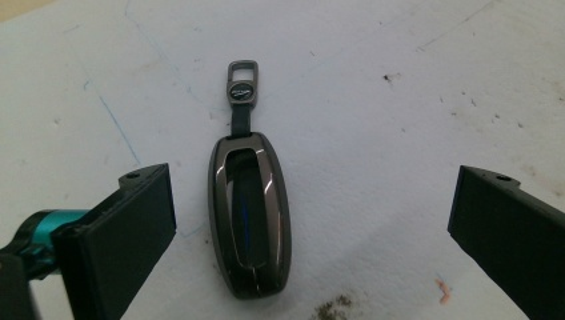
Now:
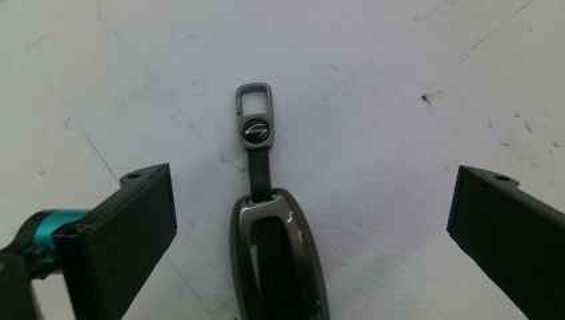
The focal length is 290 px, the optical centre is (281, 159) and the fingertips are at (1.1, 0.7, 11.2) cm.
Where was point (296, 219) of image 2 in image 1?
[267, 155]
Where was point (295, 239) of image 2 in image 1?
[264, 168]
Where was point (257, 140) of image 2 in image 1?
[242, 98]
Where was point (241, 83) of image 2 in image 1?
[234, 59]
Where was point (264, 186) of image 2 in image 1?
[243, 129]
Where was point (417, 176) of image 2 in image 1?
[377, 134]
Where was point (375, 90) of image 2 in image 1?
[344, 70]
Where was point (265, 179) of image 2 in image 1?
[245, 125]
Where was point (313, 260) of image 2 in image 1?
[281, 191]
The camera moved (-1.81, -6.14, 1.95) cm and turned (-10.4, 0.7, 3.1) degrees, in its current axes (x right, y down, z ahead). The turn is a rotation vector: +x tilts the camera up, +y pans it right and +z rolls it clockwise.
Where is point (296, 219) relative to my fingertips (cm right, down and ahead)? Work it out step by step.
Match in image 1: (267, 155)
Lens distortion: small
Corrected for the turn = (267, 155) rotated by (10.4, -0.7, -3.1) degrees = (261, 103)
Parallax in y = 103 - 219 = -116 px
Pixels from centre = 103 - 159 = -56 px
Depth = (focal length × move down - pixels from centre × move ahead) / parallax = (290 × (-6.14) - (-56) × 1.95) / (-116) = (-1780.6 - (-109.2)) / (-116) = -1671.4 / (-116) = 14.4 cm
Right of the camera = (x - centre x) × depth / focal length = (296 - 281) × 14.4 / 290 = 0.7 cm
Down from the camera = (y - centre y) × depth / focal length = (219 - 159) × 14.4 / 290 = 3.0 cm
Offset = (right, down, depth) - fingertips = (0.7, 3.0, 14.4) - (1.1, 0.7, 11.2) = (-0.4, 2.3, 3.2) cm
Between the fingers? no
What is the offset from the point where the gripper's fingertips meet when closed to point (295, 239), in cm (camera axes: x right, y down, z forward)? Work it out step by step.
Match in image 1: (264, 168)
Lens distortion: small
Corrected for the turn = (264, 168) rotated by (10.4, -0.7, -3.1) degrees = (259, 116)
Parallax in y = 116 - 239 = -123 px
Pixels from centre = 116 - 159 = -43 px
Depth = (focal length × move down - pixels from centre × move ahead) / parallax = (290 × (-6.14) - (-43) × 1.95) / (-123) = (-1780.6 - (-83.85)) / (-123) = -1696.75 / (-123) = 13.8 cm
Right of the camera = (x - centre x) × depth / focal length = (295 - 281) × 13.8 / 290 = 0.7 cm
Down from the camera = (y - centre y) × depth / focal length = (239 - 159) × 13.8 / 290 = 3.8 cm
Offset = (right, down, depth) - fingertips = (0.7, 3.8, 13.8) - (1.1, 0.7, 11.2) = (-0.4, 3.1, 2.6) cm
Between the fingers? no
